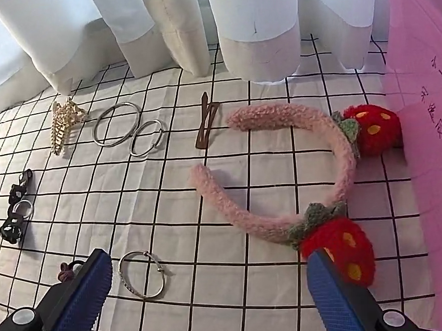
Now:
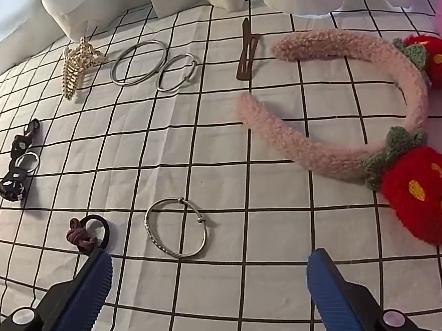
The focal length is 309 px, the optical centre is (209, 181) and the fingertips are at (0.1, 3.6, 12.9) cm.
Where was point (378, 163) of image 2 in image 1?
[298, 233]
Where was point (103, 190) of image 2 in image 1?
[86, 240]
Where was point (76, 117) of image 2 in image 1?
[63, 172]
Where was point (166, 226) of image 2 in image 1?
[134, 273]
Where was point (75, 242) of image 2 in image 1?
[65, 281]
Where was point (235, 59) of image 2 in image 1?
[196, 127]
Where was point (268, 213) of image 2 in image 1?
[212, 267]
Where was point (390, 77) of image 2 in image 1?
[329, 146]
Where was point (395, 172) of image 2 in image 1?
[312, 239]
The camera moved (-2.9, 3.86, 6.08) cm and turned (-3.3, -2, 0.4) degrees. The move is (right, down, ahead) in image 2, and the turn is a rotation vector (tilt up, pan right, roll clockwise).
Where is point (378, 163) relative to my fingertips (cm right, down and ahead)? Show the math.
Same point in image 1: (298, 233)
Lens distortion: too large to triangulate
Depth: about 17.7 cm
Right of the camera: about 10.8 cm
Down from the camera: about -1.1 cm
From the fingertips = (right, down, depth) - fingertips = (10.8, -1.1, 17.7) - (0.1, 3.6, 12.9) = (10.7, -4.7, 4.8) cm
Would the fingertips close on that exact spot? no
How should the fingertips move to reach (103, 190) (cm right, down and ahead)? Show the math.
Same point in image 1: (86, 240)
Lens distortion: too large to triangulate
Depth: about 25.9 cm
Right of the camera: about -9.2 cm
Down from the camera: about 0.8 cm
From the fingertips = (right, down, depth) - fingertips = (-9.2, 0.8, 25.9) - (0.1, 3.6, 12.9) = (-9.3, -2.8, 13.0) cm
Would the fingertips close on that exact spot? no
